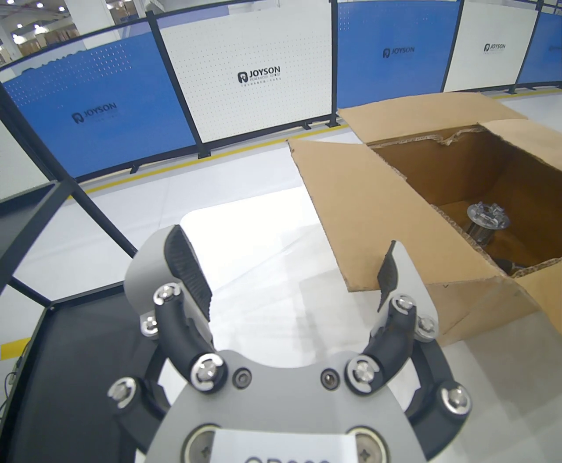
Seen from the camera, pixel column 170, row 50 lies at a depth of 1.61 m.
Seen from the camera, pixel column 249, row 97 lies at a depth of 2.01 m.
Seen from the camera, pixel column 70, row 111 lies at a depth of 1.59 m.
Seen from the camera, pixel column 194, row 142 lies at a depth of 2.09 m.
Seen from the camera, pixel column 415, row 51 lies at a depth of 2.11 m.
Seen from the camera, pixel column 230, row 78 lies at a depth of 1.87 m.
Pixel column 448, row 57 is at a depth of 2.22 m.
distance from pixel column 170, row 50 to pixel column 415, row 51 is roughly 2.44 m
